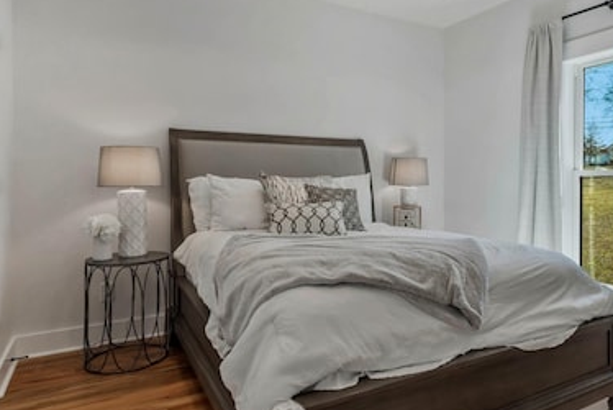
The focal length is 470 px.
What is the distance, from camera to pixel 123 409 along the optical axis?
7.94 feet

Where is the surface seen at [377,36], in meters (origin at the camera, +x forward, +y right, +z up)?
(4.34, 0.69, 1.58)

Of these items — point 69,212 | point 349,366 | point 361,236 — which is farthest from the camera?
point 69,212

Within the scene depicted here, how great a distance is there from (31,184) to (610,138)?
3.97m

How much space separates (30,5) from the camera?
126 inches

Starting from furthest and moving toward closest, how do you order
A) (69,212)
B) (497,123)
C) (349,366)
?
(497,123), (69,212), (349,366)

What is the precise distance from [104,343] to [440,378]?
101 inches

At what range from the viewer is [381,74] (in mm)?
4356

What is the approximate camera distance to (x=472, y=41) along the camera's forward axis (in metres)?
4.25

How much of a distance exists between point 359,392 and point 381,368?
12 cm

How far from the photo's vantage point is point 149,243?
349cm

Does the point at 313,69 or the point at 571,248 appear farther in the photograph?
the point at 313,69

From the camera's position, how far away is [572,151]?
342 cm

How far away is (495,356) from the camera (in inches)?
65.8

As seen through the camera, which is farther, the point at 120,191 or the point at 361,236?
the point at 120,191

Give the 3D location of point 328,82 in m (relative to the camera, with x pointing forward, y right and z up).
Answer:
(4.11, 0.21, 1.07)

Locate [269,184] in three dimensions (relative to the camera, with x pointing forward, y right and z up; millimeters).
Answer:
(3236, -232, 140)

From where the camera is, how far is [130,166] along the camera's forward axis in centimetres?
306

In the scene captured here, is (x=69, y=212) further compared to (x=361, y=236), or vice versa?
(x=69, y=212)

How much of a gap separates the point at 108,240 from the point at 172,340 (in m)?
0.85

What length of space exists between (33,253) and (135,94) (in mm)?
1230

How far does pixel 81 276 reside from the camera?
131 inches

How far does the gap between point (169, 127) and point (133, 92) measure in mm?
322
